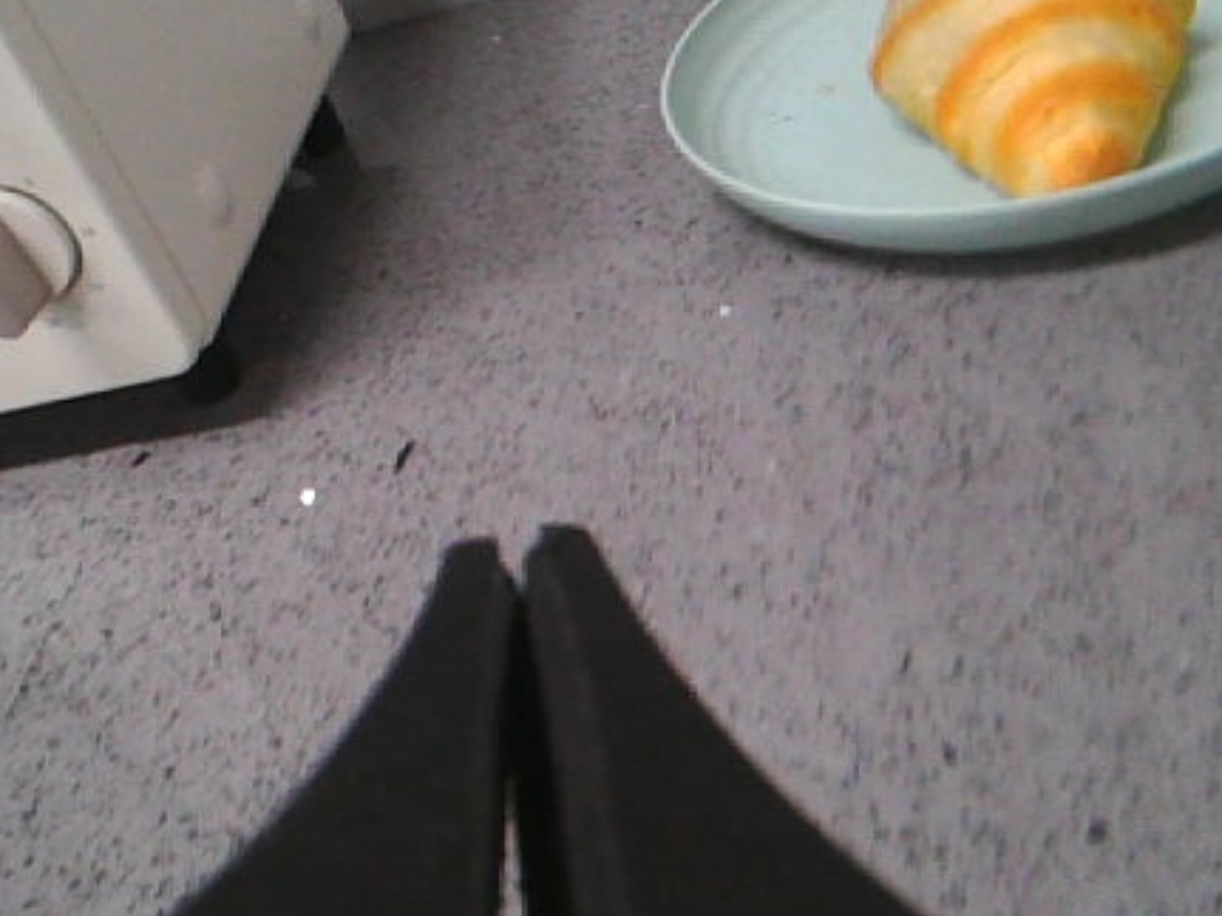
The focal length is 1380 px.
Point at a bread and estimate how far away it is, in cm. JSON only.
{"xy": [1036, 32], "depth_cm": 35.0}
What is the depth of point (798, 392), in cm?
33.6
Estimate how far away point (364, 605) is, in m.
0.327
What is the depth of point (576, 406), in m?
0.360
